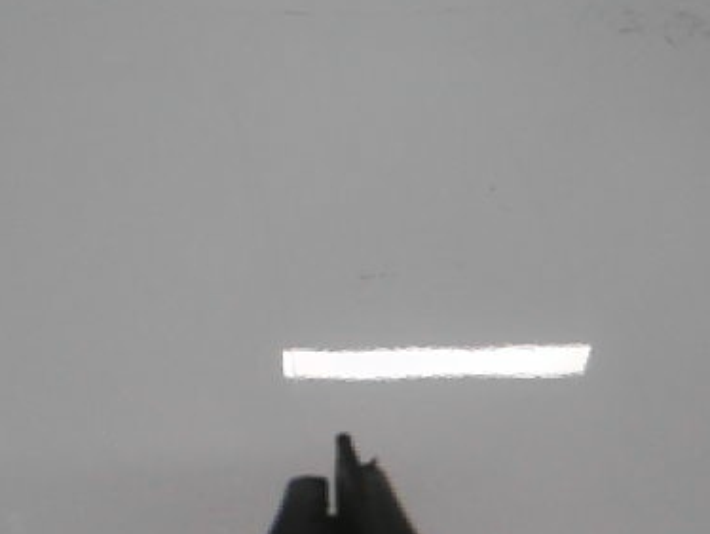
The distance between the lens and the point at column 617, row 278 is 0.333m.
The estimated depth of the point at column 194, row 42 from the camera is 0.345m.
The depth of the point at column 560, row 37 is 0.348m.
Looking through the camera, the point at column 382, row 143 is about 0.339m away.
From the viewpoint of this photo, the point at column 213, row 65 is 0.344m away.
In camera coordinates, the point at column 310, row 181 has a depth of 0.336m.
From where the picture was taken, the point at column 335, row 166 is about 0.338m away.
